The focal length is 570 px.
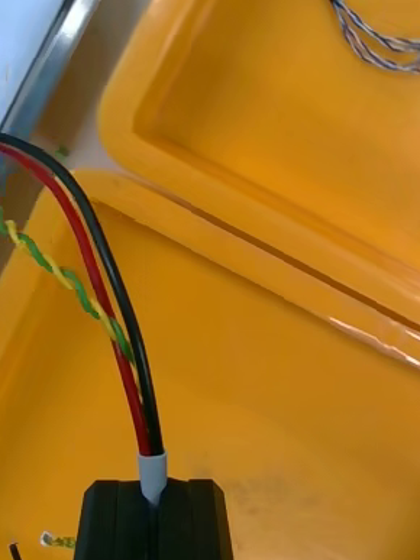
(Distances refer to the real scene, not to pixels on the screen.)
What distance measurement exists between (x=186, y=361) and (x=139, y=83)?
0.549ft

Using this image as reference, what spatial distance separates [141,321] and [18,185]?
0.344 feet

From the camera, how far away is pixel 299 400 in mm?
351

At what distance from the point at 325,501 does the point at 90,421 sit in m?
0.150

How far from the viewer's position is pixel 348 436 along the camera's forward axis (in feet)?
1.176

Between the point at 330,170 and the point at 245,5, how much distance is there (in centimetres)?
10.0

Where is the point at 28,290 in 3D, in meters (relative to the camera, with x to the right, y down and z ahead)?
(-0.085, 0.005, 0.261)

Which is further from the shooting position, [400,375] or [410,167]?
[400,375]

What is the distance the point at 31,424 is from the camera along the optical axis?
1.142 ft

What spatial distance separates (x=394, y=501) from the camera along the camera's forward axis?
0.371 meters

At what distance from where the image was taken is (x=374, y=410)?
355 mm

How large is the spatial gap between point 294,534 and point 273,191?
0.213 meters

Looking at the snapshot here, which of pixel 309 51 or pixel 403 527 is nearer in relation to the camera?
pixel 309 51

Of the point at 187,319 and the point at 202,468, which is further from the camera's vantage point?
the point at 202,468

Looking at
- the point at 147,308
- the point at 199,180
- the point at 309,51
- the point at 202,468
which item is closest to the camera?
the point at 199,180

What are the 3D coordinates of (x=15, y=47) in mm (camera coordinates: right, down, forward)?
(-105, -126, 290)

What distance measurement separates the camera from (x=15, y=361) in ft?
1.092

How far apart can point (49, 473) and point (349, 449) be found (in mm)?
182

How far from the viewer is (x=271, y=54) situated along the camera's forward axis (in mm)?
299

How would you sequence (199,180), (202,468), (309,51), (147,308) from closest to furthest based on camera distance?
(199,180) < (309,51) < (147,308) < (202,468)

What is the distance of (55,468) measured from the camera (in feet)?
1.168

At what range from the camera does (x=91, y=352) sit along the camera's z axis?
33.7 centimetres

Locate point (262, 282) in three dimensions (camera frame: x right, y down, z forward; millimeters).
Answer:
(24, 1, 265)
